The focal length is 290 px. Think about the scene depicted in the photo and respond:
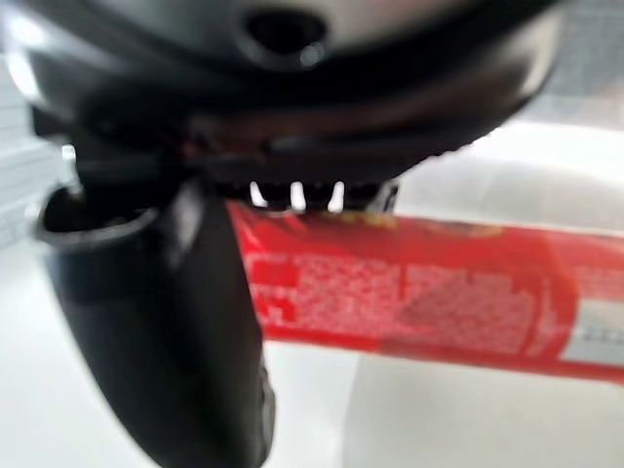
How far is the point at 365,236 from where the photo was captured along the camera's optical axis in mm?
101

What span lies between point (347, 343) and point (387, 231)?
0.042 m

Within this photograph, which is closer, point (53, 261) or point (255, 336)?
point (53, 261)

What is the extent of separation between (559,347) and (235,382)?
0.106 metres

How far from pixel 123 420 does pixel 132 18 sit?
7.8cm

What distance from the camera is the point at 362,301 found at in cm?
10.2

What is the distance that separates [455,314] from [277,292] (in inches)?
2.47

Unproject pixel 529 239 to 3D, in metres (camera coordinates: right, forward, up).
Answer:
(0.076, 0.103, 0.001)

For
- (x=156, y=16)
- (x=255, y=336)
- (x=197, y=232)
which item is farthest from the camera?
(x=255, y=336)

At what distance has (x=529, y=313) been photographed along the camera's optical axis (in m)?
0.100

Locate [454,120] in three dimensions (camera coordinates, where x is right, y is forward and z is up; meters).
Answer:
(0.026, 0.052, 0.022)

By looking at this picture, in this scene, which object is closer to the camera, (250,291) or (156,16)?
(156,16)

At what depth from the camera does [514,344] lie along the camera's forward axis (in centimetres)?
10.1

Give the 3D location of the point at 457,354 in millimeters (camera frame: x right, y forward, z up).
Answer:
(52, 104, -39)

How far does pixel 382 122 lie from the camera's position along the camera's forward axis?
0.051 meters

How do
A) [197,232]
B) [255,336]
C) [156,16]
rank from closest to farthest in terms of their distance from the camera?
[156,16] → [197,232] → [255,336]

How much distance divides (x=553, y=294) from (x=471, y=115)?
8.1 centimetres

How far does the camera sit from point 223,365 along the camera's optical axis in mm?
72

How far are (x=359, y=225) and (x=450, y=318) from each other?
45 mm

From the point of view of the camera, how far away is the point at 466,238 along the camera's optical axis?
0.101 meters

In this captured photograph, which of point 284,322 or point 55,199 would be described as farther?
point 284,322

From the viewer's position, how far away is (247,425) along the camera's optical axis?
0.268 ft

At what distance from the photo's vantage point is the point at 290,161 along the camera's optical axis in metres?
0.061
